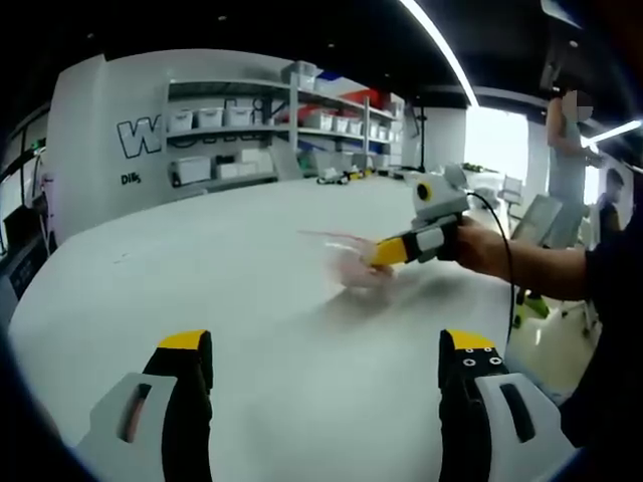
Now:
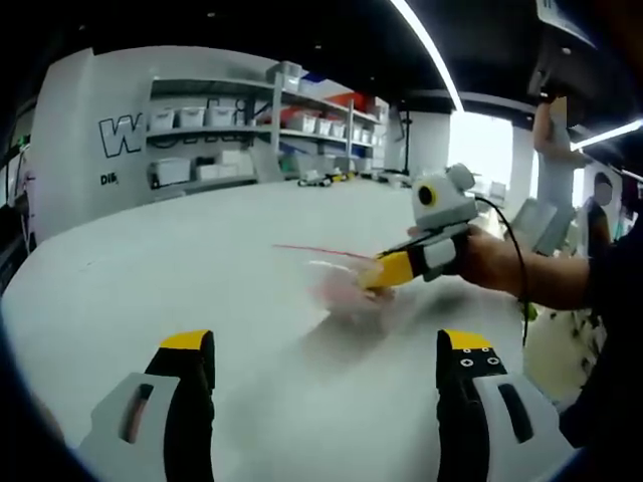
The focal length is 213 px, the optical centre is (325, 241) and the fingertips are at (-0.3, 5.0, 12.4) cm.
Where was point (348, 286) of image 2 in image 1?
[356, 263]
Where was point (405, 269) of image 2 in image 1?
[400, 251]
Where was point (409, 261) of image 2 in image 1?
[403, 245]
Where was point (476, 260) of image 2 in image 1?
[466, 247]
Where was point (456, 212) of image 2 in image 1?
[448, 205]
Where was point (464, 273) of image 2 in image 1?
[460, 259]
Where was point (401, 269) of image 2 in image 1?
[397, 251]
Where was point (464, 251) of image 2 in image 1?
[453, 238]
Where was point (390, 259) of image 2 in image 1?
[389, 243]
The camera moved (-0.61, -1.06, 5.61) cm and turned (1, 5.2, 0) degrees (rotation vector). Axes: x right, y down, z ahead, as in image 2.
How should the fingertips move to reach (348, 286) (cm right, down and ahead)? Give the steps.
Same point in image 1: (356, 263)
Lens distortion: too large to triangulate
Depth by eye ~ 16.9 cm
Right of the camera = (x - centre x) * depth / focal length = (348 - 325) * 16.9 / 213 = 1.8 cm
Down from the camera = (y - centre y) * depth / focal length = (286 - 241) * 16.9 / 213 = 3.6 cm
Offset = (right, down, depth) - fingertips = (1.8, 3.6, 16.9) - (-0.3, 5.0, 12.4) = (2.1, -1.4, 4.5) cm
Between the fingers? no
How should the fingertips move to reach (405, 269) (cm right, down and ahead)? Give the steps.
Same point in image 1: (400, 251)
Lens distortion: small
Without the rotation = (400, 251) rotated by (-1, -5.2, 0) degrees = (379, 254)
Parallax in x = 379 - 405 = -26 px
Pixels from centre = 379 - 325 = 54 px
Depth = (focal length * move right - pixels from centre * move ahead) / parallax = (213 * (-0.61) - 54 * 5.61) / (-26) = (-129.93 - 302.94) / (-26) = -432.87 / (-26) = 16.6 cm
Right of the camera ~ 6.6 cm
Down from the camera ~ 2.3 cm
Offset = (right, down, depth) - fingertips = (6.6, 2.3, 16.6) - (-0.3, 5.0, 12.4) = (6.9, -2.7, 4.2) cm
Between the fingers? no
